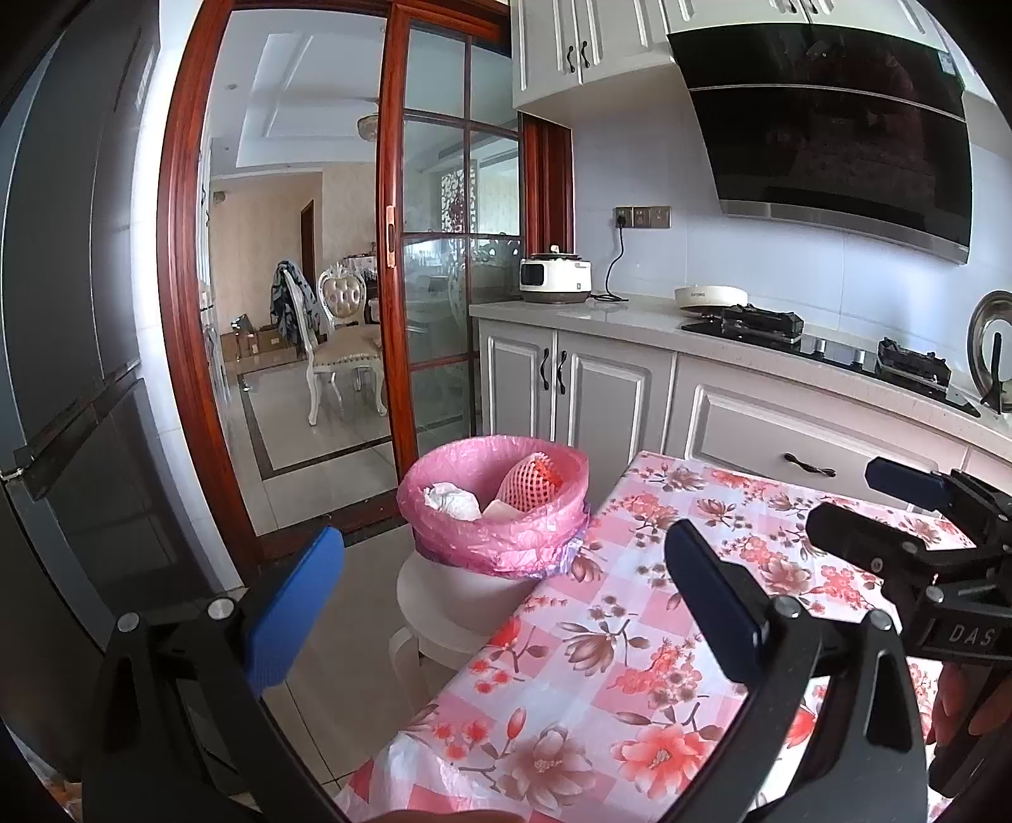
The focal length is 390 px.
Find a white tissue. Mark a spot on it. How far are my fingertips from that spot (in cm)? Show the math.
Where the fingertips would meet: at (504, 518), depth ~ 13.1 cm
White tissue: at (444, 498), depth ~ 47.7 cm
Ahead = object depth - fingertip depth = 47.7 - 13.1 = 34.6 cm
Right of the fingertips ~ -7.6 cm
Down from the fingertips ~ 6.7 cm
Distance = sqrt(ahead**2 + right**2 + down**2) = sqrt(34.6**2 + (-7.6)**2 + 6.7**2) = 36.1 cm
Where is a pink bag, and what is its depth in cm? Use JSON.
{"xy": [536, 547], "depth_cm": 42.1}
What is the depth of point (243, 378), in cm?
364.4
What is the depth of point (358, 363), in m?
2.41
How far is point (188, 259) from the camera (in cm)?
78.4
